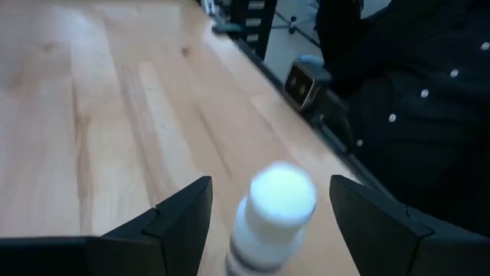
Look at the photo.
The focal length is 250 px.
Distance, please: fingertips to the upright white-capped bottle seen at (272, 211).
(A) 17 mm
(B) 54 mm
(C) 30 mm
(A) 17 mm
